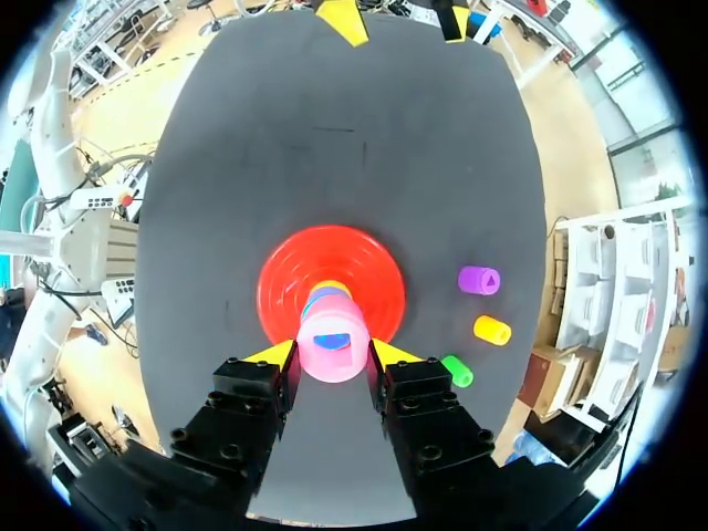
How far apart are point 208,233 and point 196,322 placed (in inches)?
5.01

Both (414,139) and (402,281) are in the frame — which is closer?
(402,281)

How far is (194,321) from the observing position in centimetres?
27.8

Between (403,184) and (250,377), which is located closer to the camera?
(250,377)

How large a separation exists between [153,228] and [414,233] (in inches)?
14.97

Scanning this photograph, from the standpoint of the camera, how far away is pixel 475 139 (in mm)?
275

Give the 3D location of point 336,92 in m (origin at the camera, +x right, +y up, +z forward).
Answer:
(-0.007, 0.239, 0.275)

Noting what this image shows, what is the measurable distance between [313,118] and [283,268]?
0.203 m

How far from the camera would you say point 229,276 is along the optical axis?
0.277m

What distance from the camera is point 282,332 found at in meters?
0.254

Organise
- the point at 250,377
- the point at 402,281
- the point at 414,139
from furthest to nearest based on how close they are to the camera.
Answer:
the point at 414,139 > the point at 402,281 > the point at 250,377

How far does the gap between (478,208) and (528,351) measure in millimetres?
254

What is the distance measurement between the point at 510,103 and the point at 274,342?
0.549 metres

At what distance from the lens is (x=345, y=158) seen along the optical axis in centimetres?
27.6

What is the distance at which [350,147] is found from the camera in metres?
0.276

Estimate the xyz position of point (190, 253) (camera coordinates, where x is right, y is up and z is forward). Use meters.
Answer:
(-0.208, 0.007, 0.276)

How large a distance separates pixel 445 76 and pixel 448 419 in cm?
44.0

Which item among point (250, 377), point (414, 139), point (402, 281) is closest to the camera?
point (250, 377)

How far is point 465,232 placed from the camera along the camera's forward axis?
27.6cm

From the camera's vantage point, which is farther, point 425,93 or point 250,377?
point 425,93

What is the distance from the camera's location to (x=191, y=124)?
27.2 centimetres

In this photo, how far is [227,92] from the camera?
0.273 metres

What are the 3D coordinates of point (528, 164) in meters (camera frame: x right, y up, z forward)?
(0.312, 0.158, 0.273)
